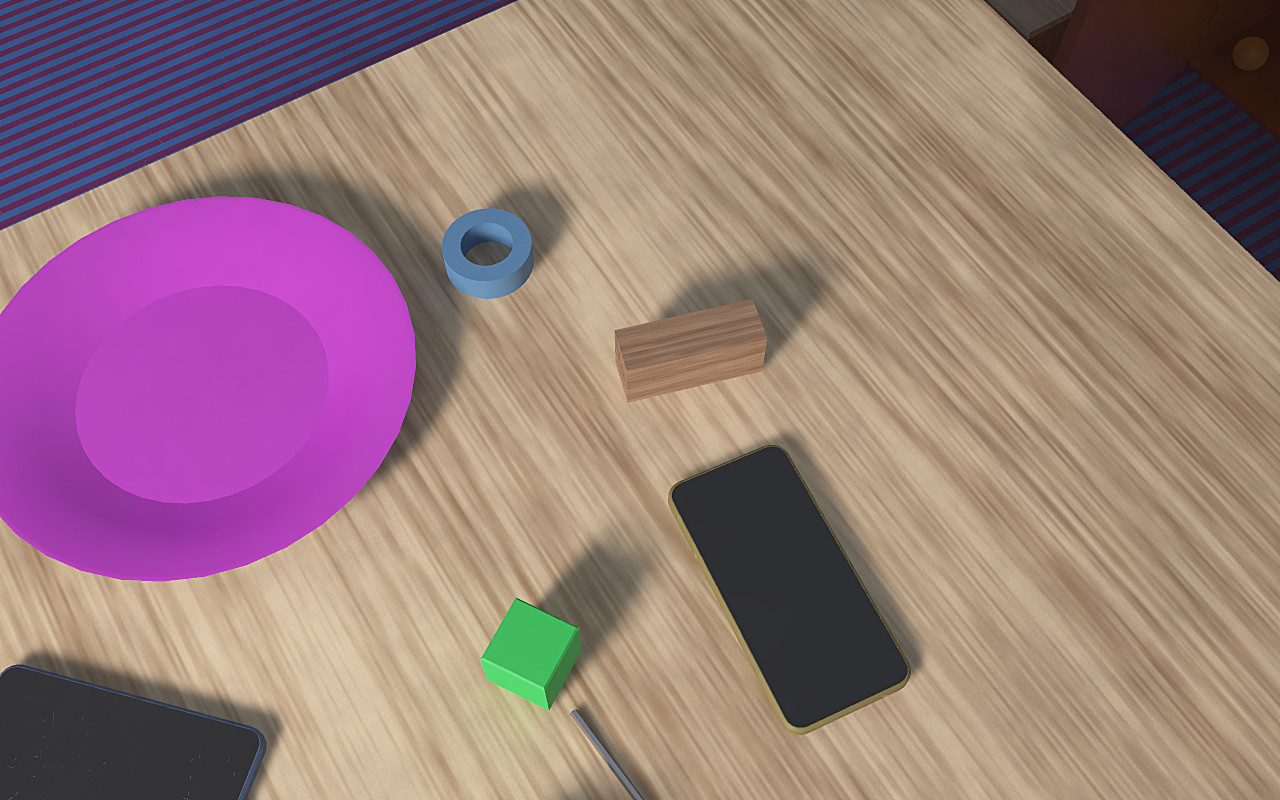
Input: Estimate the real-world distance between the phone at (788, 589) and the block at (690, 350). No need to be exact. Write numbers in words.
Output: Fourteen centimetres
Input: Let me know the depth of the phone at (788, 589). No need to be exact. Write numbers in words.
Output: Seventy centimetres
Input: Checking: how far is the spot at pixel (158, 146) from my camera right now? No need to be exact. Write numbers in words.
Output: One hundred sixty-eight centimetres
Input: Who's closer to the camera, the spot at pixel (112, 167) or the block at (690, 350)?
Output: The block at (690, 350)
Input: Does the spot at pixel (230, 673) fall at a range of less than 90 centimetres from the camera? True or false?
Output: True
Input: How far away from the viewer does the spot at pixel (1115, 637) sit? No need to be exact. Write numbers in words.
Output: Seventy centimetres
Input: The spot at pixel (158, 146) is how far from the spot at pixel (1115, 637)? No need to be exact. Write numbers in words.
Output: One hundred thirty-eight centimetres
